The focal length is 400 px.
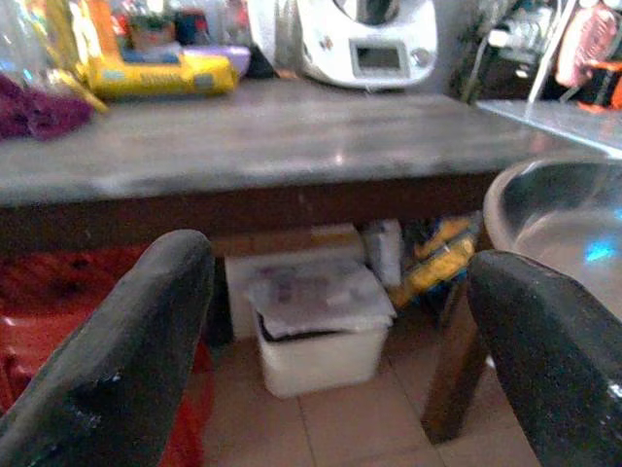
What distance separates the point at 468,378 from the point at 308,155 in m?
0.59

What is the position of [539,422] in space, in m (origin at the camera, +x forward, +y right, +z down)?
(0.073, 0.042, 0.035)

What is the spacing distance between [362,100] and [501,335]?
68.6 centimetres

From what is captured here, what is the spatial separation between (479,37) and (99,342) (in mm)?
1135

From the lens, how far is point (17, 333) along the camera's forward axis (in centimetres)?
57.8

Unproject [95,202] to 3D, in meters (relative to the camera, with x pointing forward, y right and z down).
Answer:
(0.380, -0.210, -0.028)

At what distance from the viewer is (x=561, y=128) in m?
0.64

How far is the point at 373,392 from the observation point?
101.7cm

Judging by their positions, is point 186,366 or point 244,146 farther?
point 244,146

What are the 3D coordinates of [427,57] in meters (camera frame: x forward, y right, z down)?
(0.805, 0.230, -0.355)

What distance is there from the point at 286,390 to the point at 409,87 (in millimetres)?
763

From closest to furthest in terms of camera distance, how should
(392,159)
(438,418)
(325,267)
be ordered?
(392,159) < (438,418) < (325,267)

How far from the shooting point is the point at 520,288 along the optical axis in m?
0.08

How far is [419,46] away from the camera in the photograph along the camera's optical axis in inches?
31.70

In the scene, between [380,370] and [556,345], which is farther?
[380,370]

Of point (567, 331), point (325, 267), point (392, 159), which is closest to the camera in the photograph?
point (567, 331)

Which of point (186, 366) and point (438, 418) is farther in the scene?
point (438, 418)

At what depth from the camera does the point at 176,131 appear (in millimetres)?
525

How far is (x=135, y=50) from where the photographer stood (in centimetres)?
79.3

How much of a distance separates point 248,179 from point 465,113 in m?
0.44

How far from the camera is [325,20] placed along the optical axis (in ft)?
2.55

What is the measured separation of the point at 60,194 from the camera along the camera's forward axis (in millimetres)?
371

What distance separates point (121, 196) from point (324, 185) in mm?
204
